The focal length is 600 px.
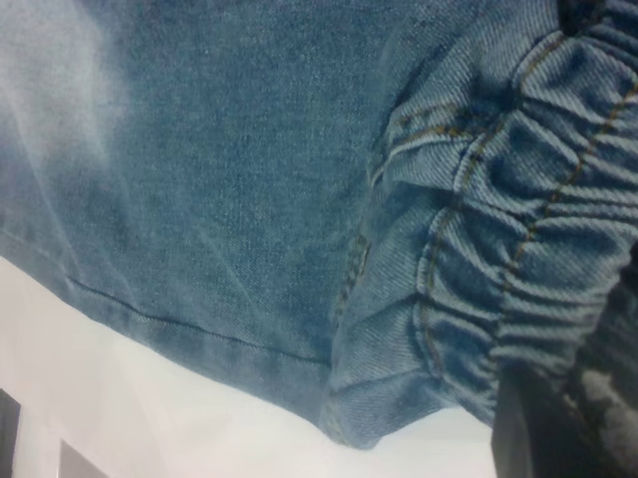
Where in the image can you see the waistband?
[518,259]

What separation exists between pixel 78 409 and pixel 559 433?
342 mm

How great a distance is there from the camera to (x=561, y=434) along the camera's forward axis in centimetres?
9.5

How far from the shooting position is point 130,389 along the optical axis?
34.1 cm

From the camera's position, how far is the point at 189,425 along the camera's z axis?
31.6 cm

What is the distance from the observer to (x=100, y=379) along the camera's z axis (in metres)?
0.357

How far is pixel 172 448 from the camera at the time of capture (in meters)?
0.327

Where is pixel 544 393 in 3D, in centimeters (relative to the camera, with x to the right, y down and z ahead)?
(4.1, 2.7, 10.8)

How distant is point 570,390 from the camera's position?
10.9 cm

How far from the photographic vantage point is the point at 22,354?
40.5 centimetres

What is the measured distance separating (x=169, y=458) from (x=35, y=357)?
129mm

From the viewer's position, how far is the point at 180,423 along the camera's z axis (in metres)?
0.321

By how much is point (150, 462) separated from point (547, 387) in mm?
283

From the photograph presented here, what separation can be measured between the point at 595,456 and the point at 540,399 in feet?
0.057

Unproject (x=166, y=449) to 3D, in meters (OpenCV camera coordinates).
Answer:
(-0.079, 0.111, 0.330)
